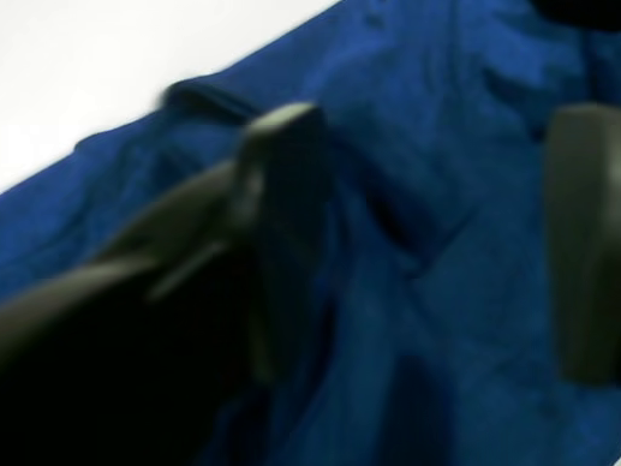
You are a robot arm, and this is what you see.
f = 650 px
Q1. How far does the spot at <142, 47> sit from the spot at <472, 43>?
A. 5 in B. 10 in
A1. A

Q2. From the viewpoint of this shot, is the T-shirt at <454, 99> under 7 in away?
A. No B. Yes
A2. A

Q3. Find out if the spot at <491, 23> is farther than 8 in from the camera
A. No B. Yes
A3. B

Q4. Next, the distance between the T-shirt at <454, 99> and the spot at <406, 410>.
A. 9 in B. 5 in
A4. B

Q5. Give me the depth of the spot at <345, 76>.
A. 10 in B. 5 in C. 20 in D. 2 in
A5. A

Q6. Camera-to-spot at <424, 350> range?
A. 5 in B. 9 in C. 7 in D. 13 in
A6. B

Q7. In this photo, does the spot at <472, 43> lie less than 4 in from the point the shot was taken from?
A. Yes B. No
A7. B

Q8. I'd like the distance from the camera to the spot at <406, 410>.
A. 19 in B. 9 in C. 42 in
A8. B

